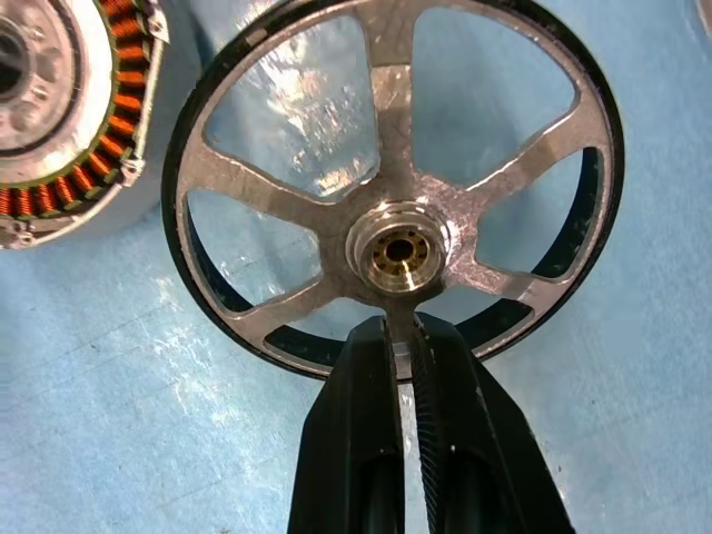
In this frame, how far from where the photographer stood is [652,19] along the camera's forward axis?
0.408 ft

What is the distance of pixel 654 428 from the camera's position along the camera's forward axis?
0.149 meters

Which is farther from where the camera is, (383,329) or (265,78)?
(265,78)

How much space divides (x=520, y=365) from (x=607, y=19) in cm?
10.8

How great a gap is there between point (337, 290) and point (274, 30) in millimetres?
51

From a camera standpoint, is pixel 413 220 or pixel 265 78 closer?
pixel 413 220

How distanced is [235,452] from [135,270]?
0.073 metres

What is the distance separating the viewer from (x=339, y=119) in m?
0.134

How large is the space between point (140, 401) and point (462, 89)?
14.9 centimetres

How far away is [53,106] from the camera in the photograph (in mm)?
106

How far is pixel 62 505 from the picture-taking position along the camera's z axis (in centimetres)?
16.4

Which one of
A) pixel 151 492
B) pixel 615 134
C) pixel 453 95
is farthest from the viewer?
pixel 151 492

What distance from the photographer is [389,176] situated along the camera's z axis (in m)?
0.082

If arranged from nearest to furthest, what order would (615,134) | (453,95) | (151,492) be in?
(615,134), (453,95), (151,492)

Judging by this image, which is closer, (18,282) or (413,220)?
(413,220)

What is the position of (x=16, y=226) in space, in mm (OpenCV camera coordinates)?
(-87, -12, 112)

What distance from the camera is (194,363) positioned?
0.151 metres

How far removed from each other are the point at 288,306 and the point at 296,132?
64 mm

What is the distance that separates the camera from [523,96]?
0.424 feet

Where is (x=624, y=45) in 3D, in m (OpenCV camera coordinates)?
(0.079, -0.066, 0.126)

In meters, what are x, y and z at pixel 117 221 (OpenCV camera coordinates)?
(-0.076, -0.016, 0.140)

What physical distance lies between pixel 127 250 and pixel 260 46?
0.096m

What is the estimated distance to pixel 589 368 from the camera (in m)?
0.145
